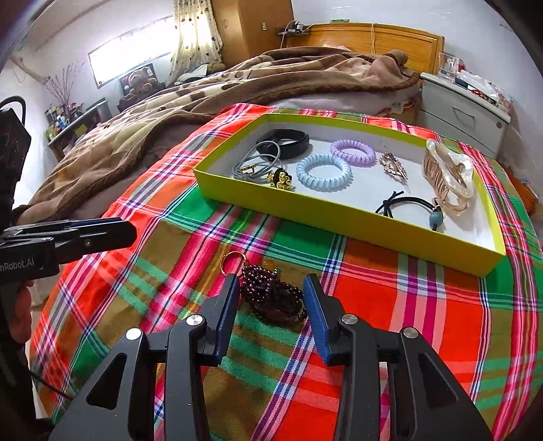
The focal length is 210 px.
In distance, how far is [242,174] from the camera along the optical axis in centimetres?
21.0

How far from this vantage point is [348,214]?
0.424 feet

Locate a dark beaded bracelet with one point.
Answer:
(272,299)

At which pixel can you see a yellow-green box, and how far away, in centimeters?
(339, 217), 13.5 centimeters

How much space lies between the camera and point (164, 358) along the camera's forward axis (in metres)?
0.062

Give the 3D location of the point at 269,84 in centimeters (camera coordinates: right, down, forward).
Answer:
(-0.2, -39.1, 47.3)

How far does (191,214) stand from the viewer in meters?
0.188

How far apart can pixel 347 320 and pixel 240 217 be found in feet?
0.416

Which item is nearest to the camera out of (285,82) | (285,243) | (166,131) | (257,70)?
(285,243)

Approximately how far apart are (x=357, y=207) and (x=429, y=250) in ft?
0.233

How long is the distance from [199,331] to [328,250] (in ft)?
0.339

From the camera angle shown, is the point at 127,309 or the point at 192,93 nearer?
the point at 127,309

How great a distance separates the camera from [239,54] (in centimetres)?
151.0

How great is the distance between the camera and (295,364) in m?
0.099

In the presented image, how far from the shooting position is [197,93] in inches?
27.49

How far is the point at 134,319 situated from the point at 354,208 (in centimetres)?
17.7

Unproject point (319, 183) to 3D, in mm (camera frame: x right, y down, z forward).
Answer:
(44, -40, 180)

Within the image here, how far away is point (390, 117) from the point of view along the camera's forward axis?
603mm

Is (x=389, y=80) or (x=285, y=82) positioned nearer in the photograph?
(x=285, y=82)

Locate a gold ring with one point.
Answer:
(232, 261)
